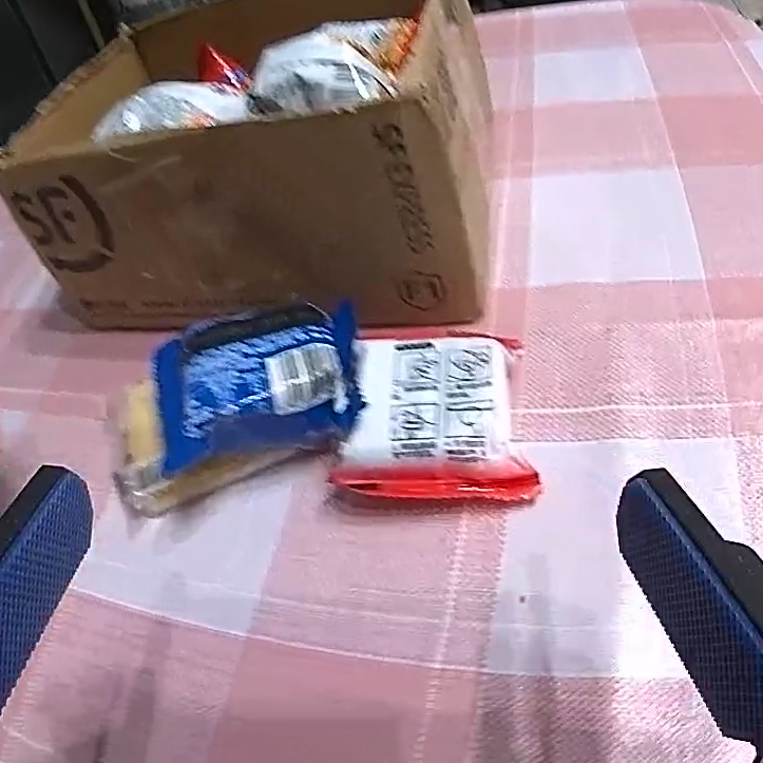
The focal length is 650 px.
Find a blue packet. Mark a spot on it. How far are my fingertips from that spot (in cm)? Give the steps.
Where the fingertips would meet: pixel (360, 473), depth ≈ 12.9 cm
Blue packet: pixel (268, 378), depth ≈ 20.4 cm
Forward = object depth - fingertip depth = 20.4 - 12.9 = 7.5 cm
Right of the fingertips ≈ -2.8 cm
Down from the fingertips ≈ -1.0 cm
Total distance = √(forward² + right² + down²) = √(7.5² + (-2.8)² + (-1.0)²) = 8.1 cm
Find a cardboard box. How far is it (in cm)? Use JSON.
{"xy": [367, 207], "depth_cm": 21.8}
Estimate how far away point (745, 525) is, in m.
0.166
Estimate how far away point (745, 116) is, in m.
0.304
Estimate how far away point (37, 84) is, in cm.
187.9
